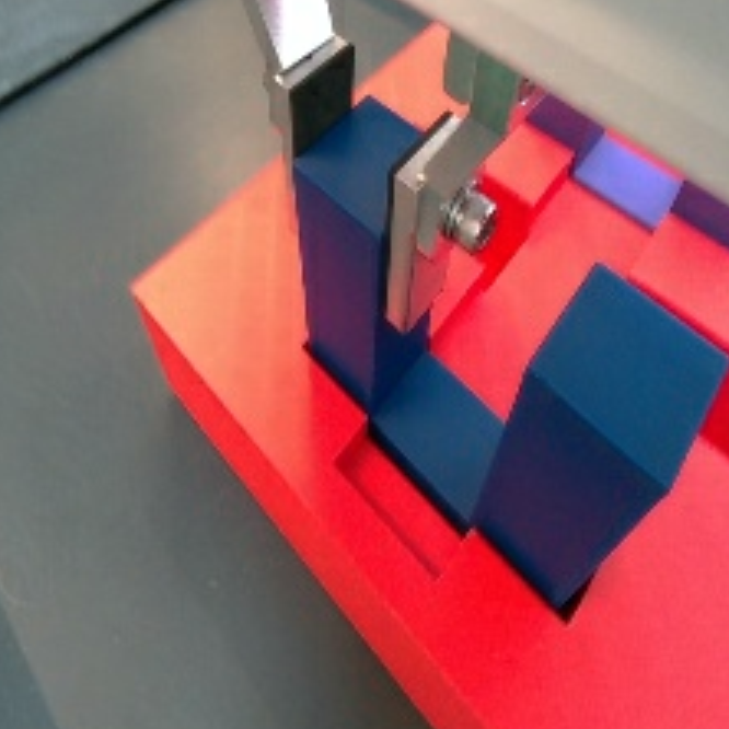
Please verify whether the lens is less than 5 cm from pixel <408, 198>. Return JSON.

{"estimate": false}

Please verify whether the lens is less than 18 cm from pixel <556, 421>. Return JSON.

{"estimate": true}

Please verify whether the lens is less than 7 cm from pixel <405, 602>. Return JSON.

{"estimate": false}

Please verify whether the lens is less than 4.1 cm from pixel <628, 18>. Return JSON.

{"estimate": false}

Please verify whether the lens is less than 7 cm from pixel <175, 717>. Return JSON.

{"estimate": false}

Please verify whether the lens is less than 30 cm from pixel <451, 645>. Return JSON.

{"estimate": true}

